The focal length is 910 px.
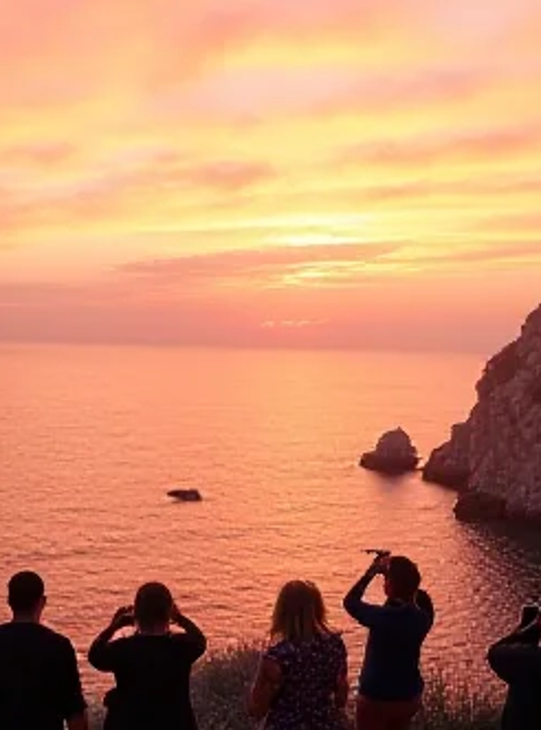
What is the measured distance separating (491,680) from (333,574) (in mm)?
19688

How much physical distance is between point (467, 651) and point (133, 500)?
33867 millimetres

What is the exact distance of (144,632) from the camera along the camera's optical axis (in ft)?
22.3

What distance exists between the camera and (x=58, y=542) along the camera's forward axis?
148 feet

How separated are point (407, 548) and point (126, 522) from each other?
16.2 metres

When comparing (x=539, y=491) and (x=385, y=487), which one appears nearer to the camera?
(x=539, y=491)

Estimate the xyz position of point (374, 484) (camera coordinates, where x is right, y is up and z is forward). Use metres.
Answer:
(8.03, -9.66, 71.45)

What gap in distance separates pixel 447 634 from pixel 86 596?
46.7ft

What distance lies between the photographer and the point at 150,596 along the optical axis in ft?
22.4

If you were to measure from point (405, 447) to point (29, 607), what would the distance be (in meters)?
74.9

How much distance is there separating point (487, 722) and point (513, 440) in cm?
4837

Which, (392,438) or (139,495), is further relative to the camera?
(392,438)

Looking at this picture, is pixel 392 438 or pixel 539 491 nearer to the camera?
pixel 539 491

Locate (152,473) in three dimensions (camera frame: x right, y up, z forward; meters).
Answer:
(-9.75, -9.19, 73.91)

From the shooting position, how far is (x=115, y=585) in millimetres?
37823

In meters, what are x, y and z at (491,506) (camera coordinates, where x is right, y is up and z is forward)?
(13.37, -8.94, 56.42)

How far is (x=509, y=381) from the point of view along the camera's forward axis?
6067 cm

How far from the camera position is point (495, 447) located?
59.5 meters

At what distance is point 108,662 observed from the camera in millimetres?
6918

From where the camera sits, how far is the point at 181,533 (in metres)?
49.8

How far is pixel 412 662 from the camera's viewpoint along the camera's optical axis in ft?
25.7
